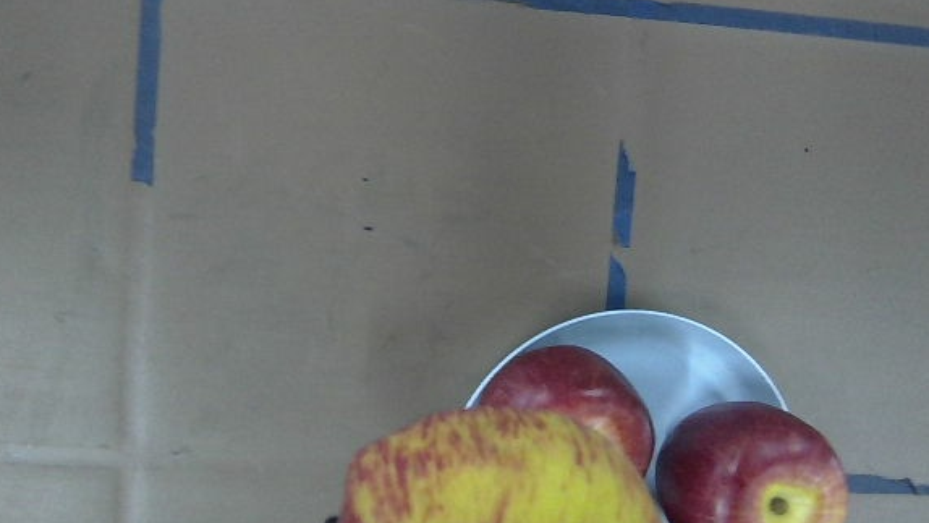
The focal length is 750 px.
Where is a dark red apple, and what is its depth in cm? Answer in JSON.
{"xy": [567, 379], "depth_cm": 31.6}
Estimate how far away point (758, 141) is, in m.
0.383
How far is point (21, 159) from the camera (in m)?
0.352
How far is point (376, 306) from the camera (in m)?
0.371
